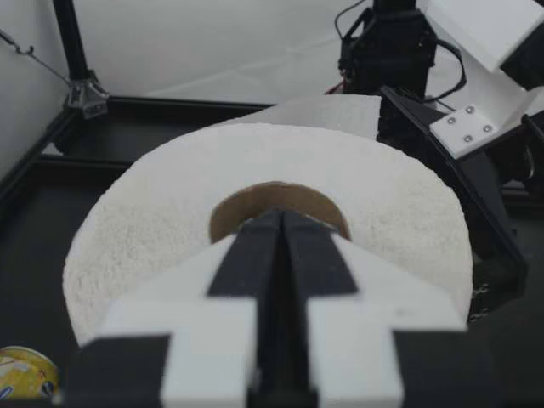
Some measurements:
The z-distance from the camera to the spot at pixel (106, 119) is 0.673 m.
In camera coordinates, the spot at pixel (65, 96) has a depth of 0.661 m.
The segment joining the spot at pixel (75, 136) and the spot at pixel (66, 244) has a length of 0.184 m.
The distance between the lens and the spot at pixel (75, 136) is 0.637 m.
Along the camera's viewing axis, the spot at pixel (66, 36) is 0.629 m out.
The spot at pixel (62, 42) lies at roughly 0.635 m from the camera.
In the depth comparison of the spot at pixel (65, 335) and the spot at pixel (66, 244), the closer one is the spot at pixel (65, 335).
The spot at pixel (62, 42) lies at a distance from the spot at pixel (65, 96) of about 0.065 m.
